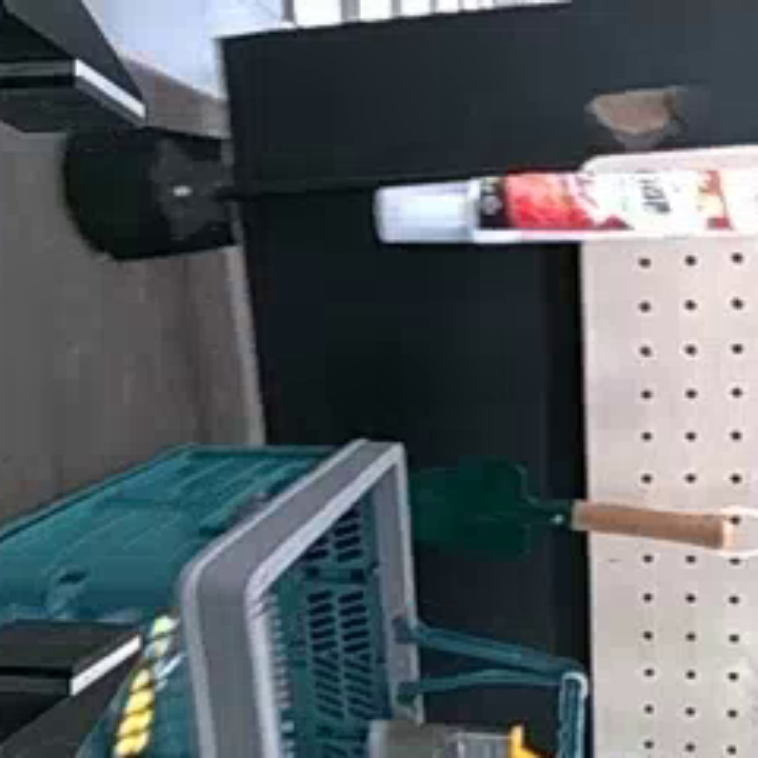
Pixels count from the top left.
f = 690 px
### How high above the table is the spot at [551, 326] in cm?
24.5 centimeters

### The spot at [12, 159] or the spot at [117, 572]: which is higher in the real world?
The spot at [117, 572]

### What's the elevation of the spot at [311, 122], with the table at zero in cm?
6.9 centimeters

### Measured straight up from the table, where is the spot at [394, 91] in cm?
13.4 centimeters

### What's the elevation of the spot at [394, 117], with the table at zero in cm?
13.3 centimeters

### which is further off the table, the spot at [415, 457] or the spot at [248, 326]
The spot at [415, 457]

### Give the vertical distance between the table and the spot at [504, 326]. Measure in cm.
21.0 centimeters

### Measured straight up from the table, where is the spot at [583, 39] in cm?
27.0 centimeters

